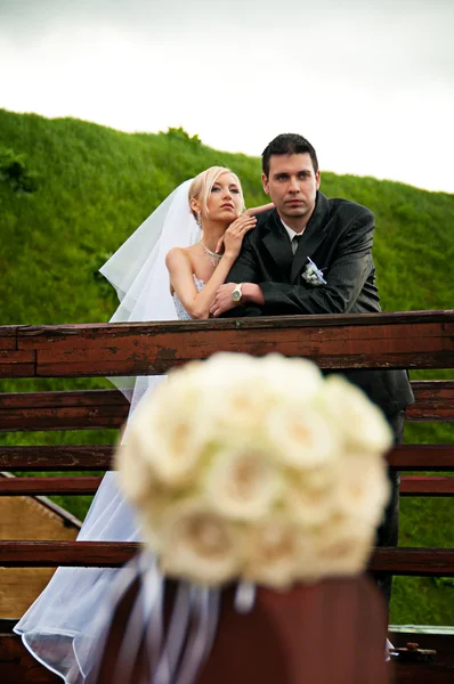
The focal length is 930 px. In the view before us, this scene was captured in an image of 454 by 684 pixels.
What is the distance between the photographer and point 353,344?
3.57 metres

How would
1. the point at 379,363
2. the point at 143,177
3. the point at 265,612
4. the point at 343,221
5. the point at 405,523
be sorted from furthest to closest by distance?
1. the point at 143,177
2. the point at 405,523
3. the point at 343,221
4. the point at 379,363
5. the point at 265,612

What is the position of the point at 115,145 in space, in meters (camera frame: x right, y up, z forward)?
(-1.77, 3.12, 14.84)

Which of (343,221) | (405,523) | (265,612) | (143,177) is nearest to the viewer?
(265,612)

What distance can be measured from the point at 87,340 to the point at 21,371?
31 cm

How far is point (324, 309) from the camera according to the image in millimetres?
4066

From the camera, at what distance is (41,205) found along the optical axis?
13461 millimetres

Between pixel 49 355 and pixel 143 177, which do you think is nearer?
pixel 49 355

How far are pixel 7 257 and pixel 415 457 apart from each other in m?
9.66

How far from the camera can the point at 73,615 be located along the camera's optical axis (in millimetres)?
4809

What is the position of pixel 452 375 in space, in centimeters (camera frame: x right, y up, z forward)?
(309, -46, 1283)

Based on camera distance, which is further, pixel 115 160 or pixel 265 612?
pixel 115 160

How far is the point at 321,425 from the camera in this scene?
4.22 ft

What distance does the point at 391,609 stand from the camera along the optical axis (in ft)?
31.8

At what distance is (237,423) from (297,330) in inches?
93.1

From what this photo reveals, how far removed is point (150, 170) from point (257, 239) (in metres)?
10.3

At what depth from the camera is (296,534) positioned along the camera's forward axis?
127 cm

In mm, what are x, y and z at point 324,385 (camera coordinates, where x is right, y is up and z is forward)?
(144, -65, 1377)

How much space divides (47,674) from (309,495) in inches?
148

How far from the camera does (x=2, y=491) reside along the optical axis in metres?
4.91

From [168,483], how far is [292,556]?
0.20 meters

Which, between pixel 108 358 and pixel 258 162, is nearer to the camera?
pixel 108 358

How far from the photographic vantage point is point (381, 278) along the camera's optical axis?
13.8 m
